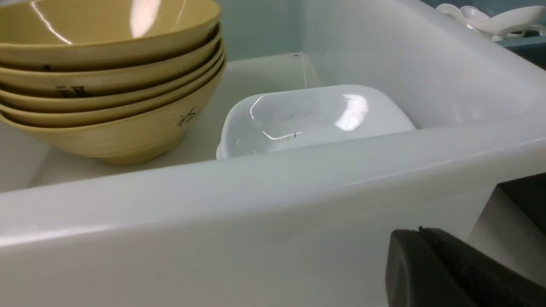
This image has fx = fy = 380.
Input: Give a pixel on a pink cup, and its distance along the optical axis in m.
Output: can't see any pink cup
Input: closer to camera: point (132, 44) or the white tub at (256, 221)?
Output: the white tub at (256, 221)
